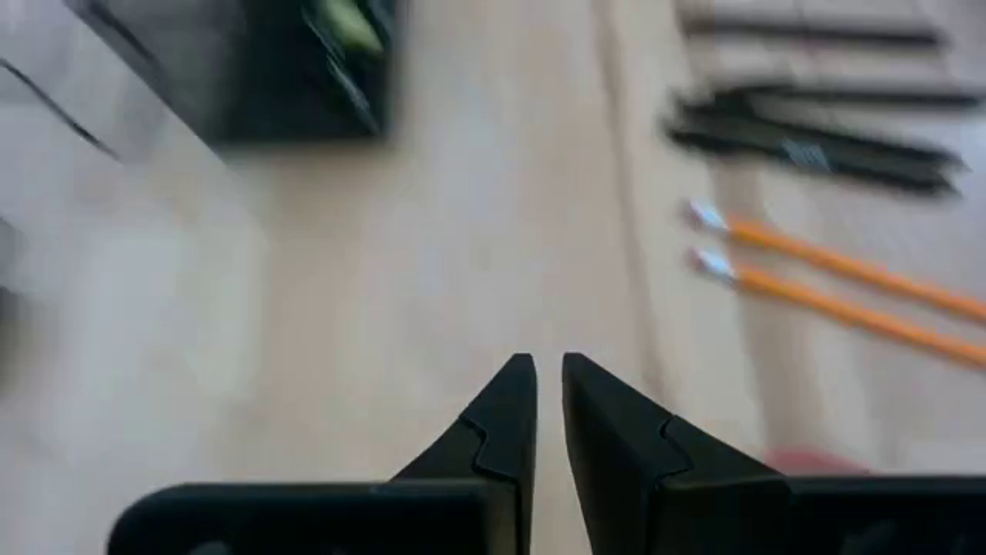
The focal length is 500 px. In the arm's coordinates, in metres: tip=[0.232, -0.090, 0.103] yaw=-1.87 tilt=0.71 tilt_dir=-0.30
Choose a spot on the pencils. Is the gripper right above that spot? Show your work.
Pencils: at (841, 265)
Going straight down, the gripper lands at: (520, 420)
Offset right in the image ≈ 0.152 m
Offset up in the image ≈ 0.069 m
Image right, in the arm's axes = (cos(yaw), sin(yaw)) = (cos(-1.87), sin(-1.87)) = (-0.295, -0.956)
Image up, in the arm's axes = (-sin(yaw), cos(yaw)) = (0.956, -0.295)
Move = offset right × image right + offset up × image up = 0.152 × (-0.295, -0.956) + 0.069 × (0.956, -0.295) = (0.021, -0.166) m
New position = tip + move = (0.232, -0.090) + (0.021, -0.166) = (0.253, -0.256) m
Distance to move = √(0.021² + (-0.166)²) = 0.167 m
Lined up (within 0.02 m)? 0.167 ≥ 0.02, so no
